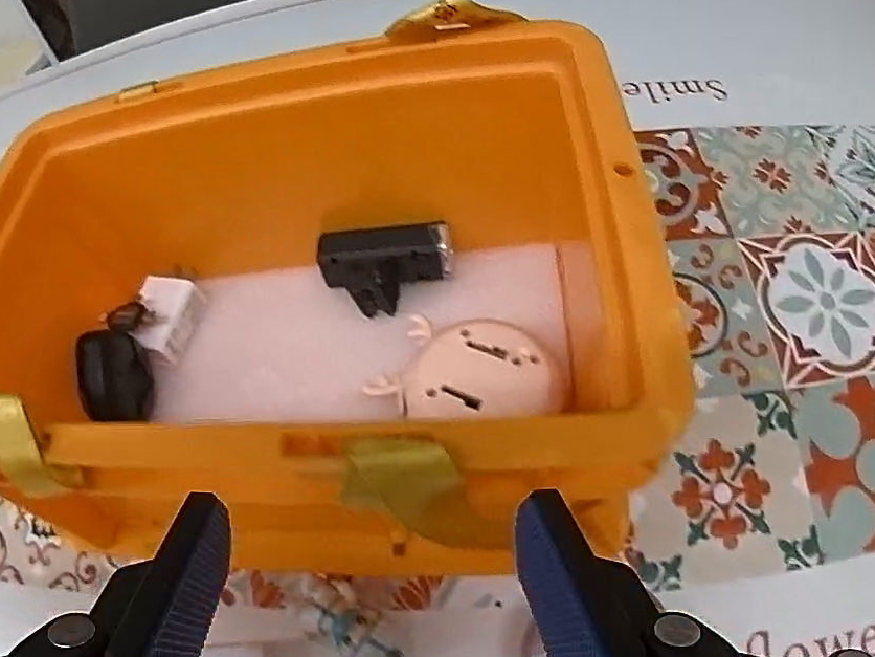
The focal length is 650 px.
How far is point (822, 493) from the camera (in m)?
0.251
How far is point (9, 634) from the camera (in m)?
0.305
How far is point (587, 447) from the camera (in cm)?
14.9
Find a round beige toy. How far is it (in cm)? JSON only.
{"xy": [484, 370], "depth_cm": 27.5}
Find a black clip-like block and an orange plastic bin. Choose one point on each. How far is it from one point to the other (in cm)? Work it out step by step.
Black clip-like block: pixel (384, 262), depth ≈ 33.0 cm
Orange plastic bin: pixel (259, 469), depth ≈ 16.7 cm
Gap across the image ≈ 8.3 cm
Depth gap = 33.0 − 16.7 = 16.3 cm
Distance = √(gap across the image² + depth gap²) = √(8.3² + 16.3²) = 18.3 cm
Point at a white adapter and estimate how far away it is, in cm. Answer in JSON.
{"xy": [172, 318], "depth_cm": 35.3}
